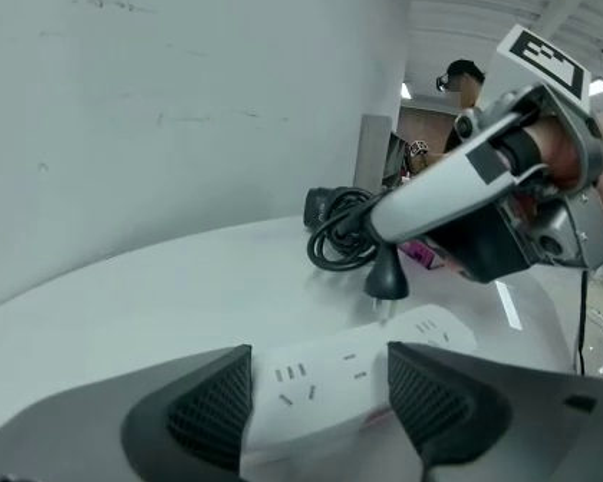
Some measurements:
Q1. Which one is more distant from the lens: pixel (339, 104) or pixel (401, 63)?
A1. pixel (401, 63)

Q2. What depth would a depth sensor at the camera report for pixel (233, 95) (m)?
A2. 0.334 m

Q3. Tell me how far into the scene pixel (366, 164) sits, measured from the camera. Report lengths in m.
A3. 0.970 m

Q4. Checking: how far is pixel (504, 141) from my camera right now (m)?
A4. 0.072 m

